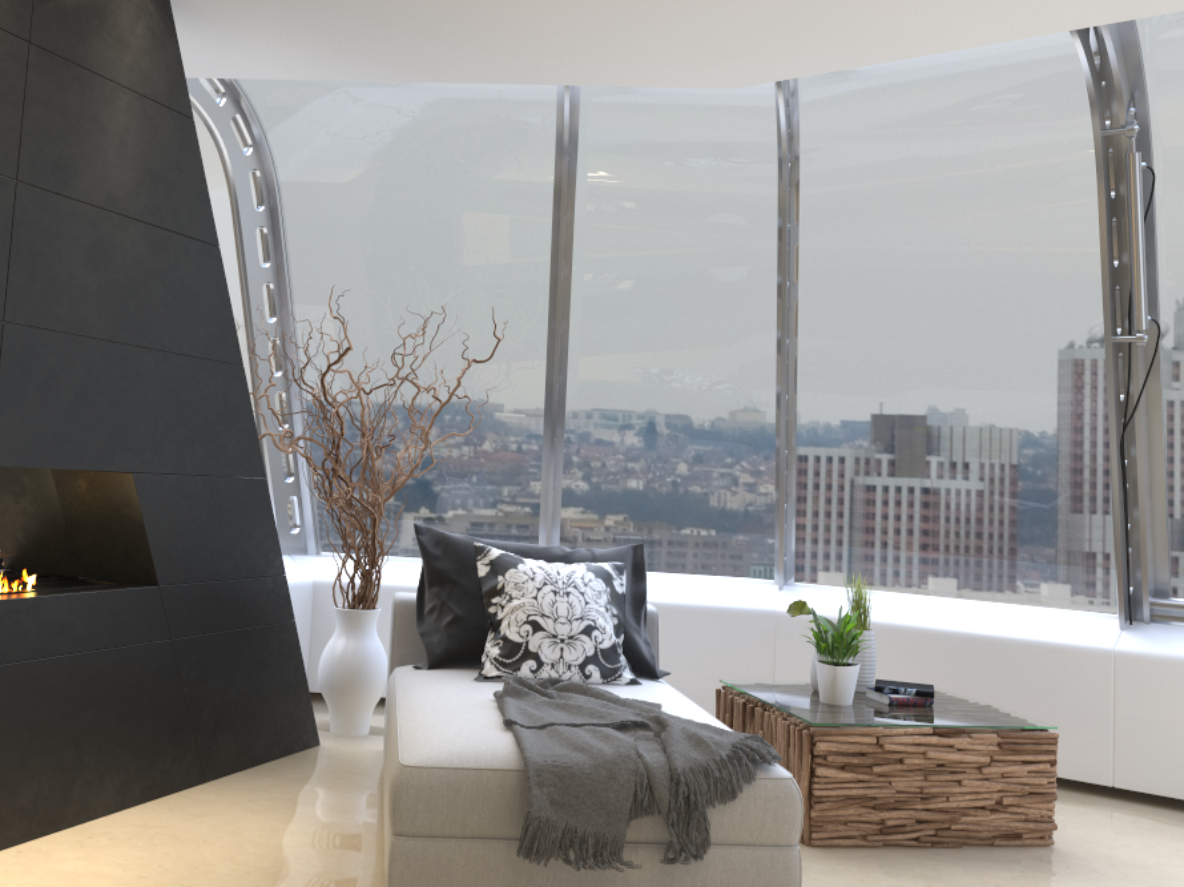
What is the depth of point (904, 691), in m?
4.61
